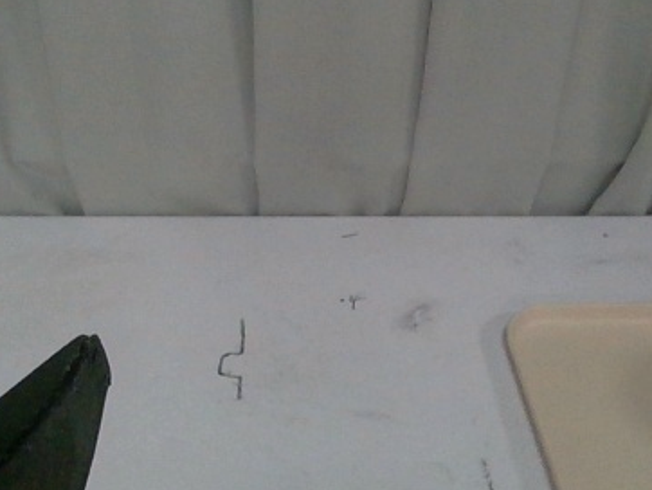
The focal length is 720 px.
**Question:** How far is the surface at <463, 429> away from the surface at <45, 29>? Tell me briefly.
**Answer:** Just about 37.1 cm.

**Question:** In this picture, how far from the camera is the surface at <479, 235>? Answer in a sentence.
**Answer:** I'd estimate 58.9 cm.

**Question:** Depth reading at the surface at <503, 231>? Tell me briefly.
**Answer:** 59.5 cm, roughly.

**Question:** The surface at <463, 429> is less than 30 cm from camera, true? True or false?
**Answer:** false

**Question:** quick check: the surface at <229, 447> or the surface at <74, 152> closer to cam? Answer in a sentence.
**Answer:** It's the surface at <229, 447>.

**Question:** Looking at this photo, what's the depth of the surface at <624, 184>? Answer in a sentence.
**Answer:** I'd say 59.0 cm.

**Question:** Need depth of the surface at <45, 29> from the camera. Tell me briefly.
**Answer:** About 47.2 cm.

